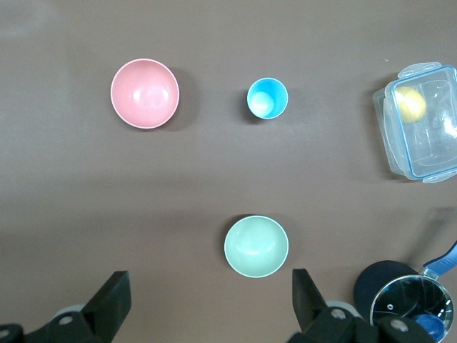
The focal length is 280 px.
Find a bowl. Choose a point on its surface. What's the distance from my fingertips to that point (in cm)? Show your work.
Where the fingertips would meet: at (212, 273), depth ≈ 16.4 cm
Bowl: at (145, 89), depth ≈ 56.3 cm
Ahead = object depth - fingertip depth = 56.3 - 16.4 = 39.9 cm
Right of the fingertips ≈ -16.3 cm
Down from the fingertips ≈ -22.9 cm
Straight-line distance = √(ahead² + right² + down²) = √(39.9² + (-16.3)² + (-22.9)²) = 48.8 cm
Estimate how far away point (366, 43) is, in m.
0.581
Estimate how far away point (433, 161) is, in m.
0.575
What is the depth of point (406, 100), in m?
0.548
